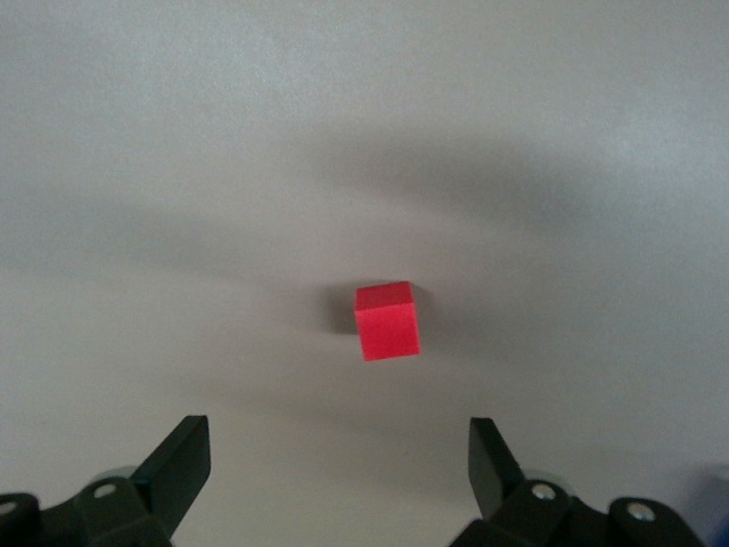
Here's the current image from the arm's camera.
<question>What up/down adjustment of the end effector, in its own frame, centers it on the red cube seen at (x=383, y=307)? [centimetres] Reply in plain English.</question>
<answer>The gripper should go 4.0cm up.</answer>
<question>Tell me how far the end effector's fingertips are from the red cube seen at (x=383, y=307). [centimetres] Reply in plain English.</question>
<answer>I'd put it at 8.9cm.</answer>
